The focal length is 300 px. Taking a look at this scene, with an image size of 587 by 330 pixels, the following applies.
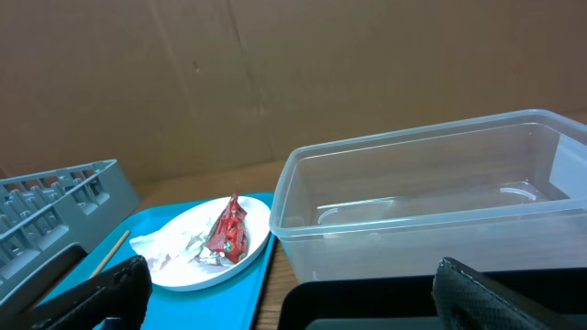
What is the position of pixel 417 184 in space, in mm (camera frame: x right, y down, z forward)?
(180, 30, 420)

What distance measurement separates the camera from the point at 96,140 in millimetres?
701

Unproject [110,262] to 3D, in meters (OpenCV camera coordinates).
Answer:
(-0.277, 0.152, 0.454)

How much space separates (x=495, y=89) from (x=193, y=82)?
576 millimetres

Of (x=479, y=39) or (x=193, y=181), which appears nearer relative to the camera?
(x=479, y=39)

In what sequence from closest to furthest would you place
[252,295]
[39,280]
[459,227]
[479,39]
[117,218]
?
1. [459,227]
2. [252,295]
3. [39,280]
4. [479,39]
5. [117,218]

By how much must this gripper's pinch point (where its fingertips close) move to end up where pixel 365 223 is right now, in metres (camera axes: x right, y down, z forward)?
(0.062, 0.015, 0.153)

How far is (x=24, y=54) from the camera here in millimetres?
625

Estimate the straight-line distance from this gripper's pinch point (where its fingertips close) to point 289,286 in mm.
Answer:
259

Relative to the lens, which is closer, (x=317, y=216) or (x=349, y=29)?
(x=317, y=216)

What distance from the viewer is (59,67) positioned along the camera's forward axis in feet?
2.057

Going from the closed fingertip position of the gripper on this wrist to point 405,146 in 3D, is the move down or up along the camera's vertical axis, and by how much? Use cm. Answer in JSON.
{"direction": "up", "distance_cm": 5.8}

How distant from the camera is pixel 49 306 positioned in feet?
0.204

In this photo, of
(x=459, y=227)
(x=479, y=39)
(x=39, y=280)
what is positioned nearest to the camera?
(x=459, y=227)

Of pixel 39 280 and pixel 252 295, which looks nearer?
pixel 252 295

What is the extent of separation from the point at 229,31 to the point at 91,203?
0.395 meters

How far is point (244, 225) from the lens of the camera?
0.412m

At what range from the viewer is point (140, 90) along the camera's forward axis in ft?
2.053

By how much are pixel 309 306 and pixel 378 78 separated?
1.406ft

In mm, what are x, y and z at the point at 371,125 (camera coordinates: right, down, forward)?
(160, -77, 596)

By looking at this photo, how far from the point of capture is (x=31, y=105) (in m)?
0.682

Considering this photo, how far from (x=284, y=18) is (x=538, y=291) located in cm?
50.9

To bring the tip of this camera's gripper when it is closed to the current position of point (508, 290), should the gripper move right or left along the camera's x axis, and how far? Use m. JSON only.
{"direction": "right", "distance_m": 0.051}

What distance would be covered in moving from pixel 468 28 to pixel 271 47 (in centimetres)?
34.1

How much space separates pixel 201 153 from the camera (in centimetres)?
67.8

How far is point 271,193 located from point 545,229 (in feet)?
1.178

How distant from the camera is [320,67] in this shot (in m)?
0.558
